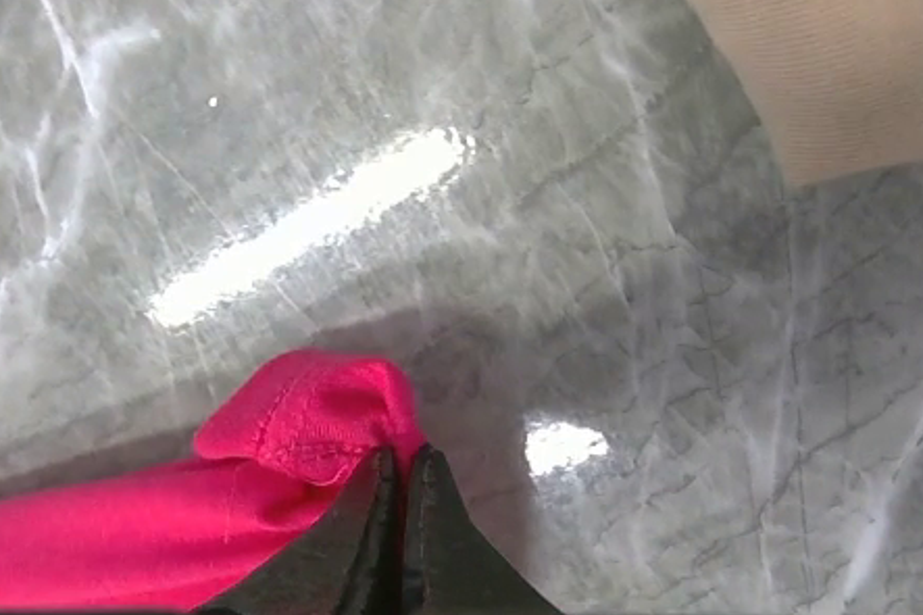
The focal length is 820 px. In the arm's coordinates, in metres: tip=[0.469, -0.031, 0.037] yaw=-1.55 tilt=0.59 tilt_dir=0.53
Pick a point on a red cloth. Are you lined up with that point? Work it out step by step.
Red cloth: pixel (165, 536)
Going straight down, the gripper lands at: (444, 418)
Offset right in the picture ≈ -0.063 m
Offset up in the picture ≈ -0.034 m
Picture right, in the arm's axes = (cos(yaw), sin(yaw)) = (cos(-1.55), sin(-1.55)) = (0.021, -1.000)
Picture up, in the arm's axes = (-sin(yaw), cos(yaw)) = (1.000, 0.021)
Move = offset right × picture right + offset up × picture up = -0.063 × (0.021, -1.000) + (-0.034) × (1.000, 0.021) = (-0.035, 0.062) m
Target = tip + move = (0.469, -0.031) + (-0.035, 0.062) = (0.434, 0.031) m
Distance to move = √((-0.035)² + 0.062²) = 0.071 m
Lined up (within 0.02 m)? 0.071 ≥ 0.02, so no
